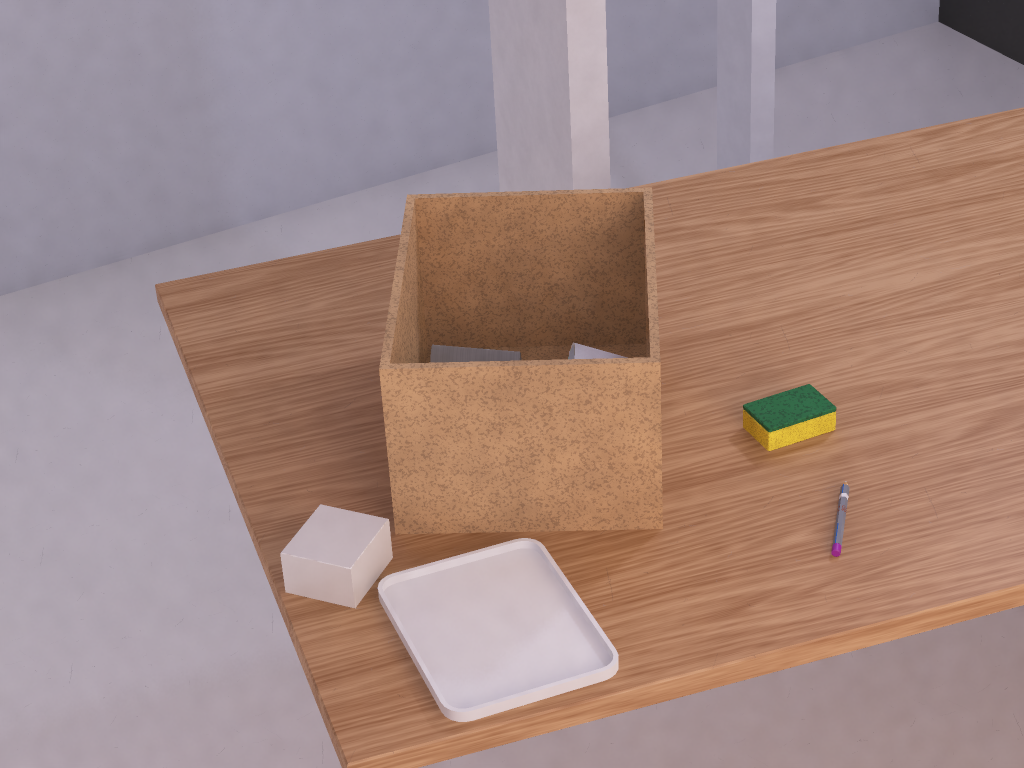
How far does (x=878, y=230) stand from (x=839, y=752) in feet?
2.821

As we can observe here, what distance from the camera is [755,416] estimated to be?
97.64 inches

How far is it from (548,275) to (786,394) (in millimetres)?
340

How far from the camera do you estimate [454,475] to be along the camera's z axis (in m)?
2.329

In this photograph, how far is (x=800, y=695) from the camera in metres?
3.383

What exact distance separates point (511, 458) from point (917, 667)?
1.346 m

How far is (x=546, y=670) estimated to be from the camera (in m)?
2.162

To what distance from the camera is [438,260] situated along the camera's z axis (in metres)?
2.630

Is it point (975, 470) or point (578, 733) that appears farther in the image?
point (578, 733)

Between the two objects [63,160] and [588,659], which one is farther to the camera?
[63,160]

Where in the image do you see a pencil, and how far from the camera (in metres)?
(840, 520), 2.341 metres

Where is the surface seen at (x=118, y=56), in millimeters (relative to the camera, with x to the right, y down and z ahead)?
(-834, -694, 4481)

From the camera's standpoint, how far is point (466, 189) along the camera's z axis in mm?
4916

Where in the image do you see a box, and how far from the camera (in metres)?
(337,556), 2.256 metres

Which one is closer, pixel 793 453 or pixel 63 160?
pixel 793 453

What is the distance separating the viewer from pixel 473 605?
225.7cm

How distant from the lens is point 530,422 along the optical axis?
2.288 metres

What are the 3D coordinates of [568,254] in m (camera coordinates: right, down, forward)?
(0.070, -0.161, 2.619)

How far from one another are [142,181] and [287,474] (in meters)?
2.296
